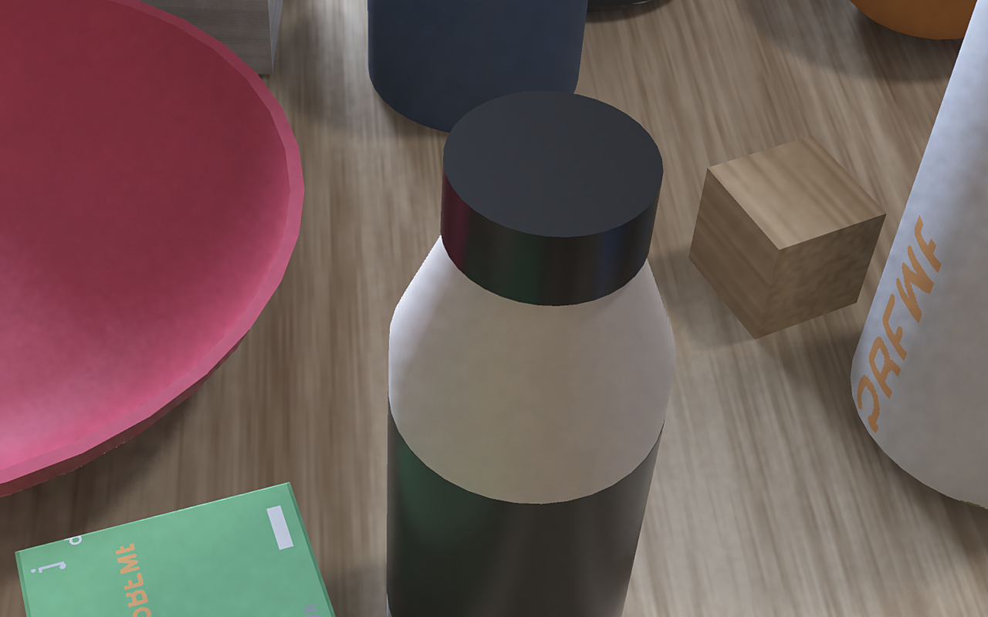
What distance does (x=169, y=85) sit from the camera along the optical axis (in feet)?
1.182

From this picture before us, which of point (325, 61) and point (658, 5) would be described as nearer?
point (325, 61)

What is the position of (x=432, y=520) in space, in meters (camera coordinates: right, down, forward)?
(-0.010, 0.033, 0.237)

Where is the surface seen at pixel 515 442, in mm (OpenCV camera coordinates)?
(3, 19, 216)

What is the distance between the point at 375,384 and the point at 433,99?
88 mm

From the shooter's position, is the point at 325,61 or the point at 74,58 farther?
the point at 325,61

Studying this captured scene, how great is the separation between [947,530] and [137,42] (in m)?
0.217

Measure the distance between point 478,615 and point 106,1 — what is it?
19.1cm

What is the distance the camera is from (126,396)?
31.4cm

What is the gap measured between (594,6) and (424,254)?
106mm

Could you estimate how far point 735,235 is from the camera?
342mm

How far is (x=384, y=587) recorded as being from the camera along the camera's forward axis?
29.7cm

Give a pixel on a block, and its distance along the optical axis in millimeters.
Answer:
(784, 235), 330 millimeters

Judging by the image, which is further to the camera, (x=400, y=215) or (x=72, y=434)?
(x=400, y=215)

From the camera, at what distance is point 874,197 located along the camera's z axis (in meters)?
0.384

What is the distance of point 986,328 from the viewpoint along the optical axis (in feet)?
0.920

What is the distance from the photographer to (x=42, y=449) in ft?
0.997

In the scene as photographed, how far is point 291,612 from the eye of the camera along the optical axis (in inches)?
10.04
